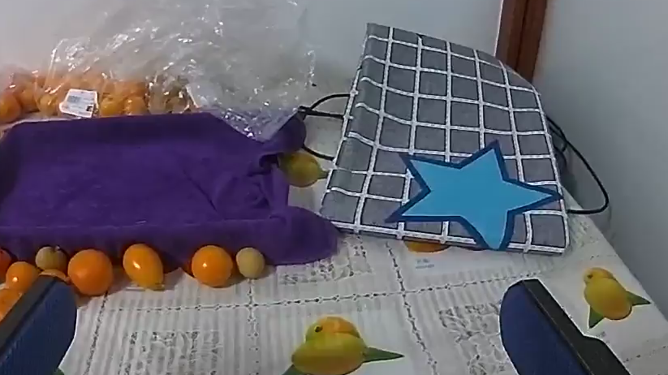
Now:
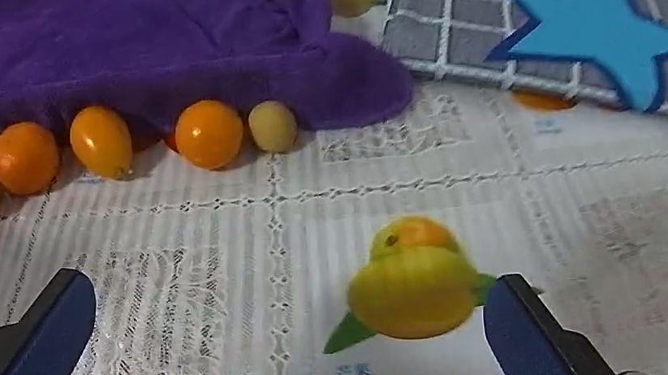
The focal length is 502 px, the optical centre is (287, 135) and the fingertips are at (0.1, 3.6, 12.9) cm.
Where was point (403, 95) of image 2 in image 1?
[331, 245]
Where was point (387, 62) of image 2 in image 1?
[322, 224]
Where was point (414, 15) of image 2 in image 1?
[343, 190]
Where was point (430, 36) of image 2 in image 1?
[352, 206]
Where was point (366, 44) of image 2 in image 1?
[310, 213]
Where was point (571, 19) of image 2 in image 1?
[454, 187]
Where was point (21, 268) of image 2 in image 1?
[92, 341]
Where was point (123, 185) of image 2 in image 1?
[158, 293]
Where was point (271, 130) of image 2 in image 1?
[249, 265]
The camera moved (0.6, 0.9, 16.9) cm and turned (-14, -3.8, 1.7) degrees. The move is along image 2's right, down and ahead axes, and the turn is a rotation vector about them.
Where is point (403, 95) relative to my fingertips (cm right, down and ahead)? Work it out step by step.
Match in image 1: (331, 245)
Lens distortion: small
Corrected for the turn = (331, 245) rotated by (14, 3.8, -1.7) degrees = (365, 119)
Parallax in x = 365 - 403 = -38 px
Pixels from centre = 365 - 287 = 78 px
Depth = (focal length × move right - pixels from centre × move ahead) / parallax = (502 × 0.6 - 78 × 16.9) / (-38) = (301.2 - 1318.2) / (-38) = -1017 / (-38) = 26.8 cm
Right of the camera = (x - centre x) × depth / focal length = (403 - 287) × 26.8 / 502 = 6.2 cm
Down from the camera = (y - centre y) × depth / focal length = (95 - 135) × 26.8 / 502 = -2.1 cm
Offset = (right, down, depth) - fingertips = (6.2, -2.1, 26.8) - (0.1, 3.6, 12.9) = (6.1, -5.7, 13.9) cm
Between the fingers? no
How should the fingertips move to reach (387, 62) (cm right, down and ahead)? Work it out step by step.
Match in image 1: (322, 224)
Lens distortion: too large to triangulate
Estimated depth ≈ 26.0 cm
Right of the camera ≈ 5.3 cm
Down from the camera ≈ -3.9 cm
Offset = (right, down, depth) - fingertips = (5.3, -3.9, 26.0) - (0.1, 3.6, 12.9) = (5.2, -7.5, 13.1) cm
Between the fingers? no
